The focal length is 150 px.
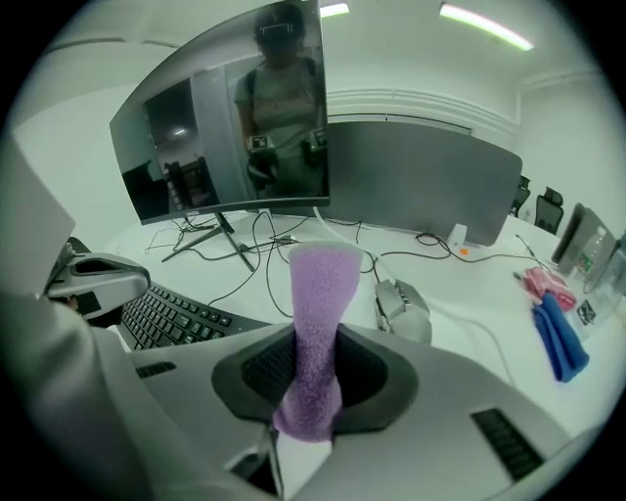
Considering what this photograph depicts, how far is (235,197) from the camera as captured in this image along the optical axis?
25.5 centimetres

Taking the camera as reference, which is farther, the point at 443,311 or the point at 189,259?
the point at 189,259

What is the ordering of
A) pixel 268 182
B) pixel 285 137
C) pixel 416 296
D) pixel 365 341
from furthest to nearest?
1. pixel 268 182
2. pixel 285 137
3. pixel 416 296
4. pixel 365 341

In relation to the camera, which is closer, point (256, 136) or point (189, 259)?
point (256, 136)

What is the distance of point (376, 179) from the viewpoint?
0.302 meters

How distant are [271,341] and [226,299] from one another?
19.5cm

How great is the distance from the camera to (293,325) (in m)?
0.099

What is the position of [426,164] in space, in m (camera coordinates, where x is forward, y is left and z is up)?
(0.239, -0.230, 0.177)

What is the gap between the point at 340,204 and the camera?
376mm

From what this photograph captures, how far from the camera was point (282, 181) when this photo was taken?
232 millimetres

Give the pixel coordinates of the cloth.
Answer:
[318,304]

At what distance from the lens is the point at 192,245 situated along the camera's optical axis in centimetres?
35.0

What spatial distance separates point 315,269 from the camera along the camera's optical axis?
102 millimetres

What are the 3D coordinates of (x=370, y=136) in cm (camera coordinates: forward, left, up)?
(25.1, -11.1, 23.5)

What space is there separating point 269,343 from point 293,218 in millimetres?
415

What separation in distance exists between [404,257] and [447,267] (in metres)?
0.095

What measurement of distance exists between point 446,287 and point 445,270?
47 mm

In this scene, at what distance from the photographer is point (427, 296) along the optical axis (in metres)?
0.198

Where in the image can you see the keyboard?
(171,316)
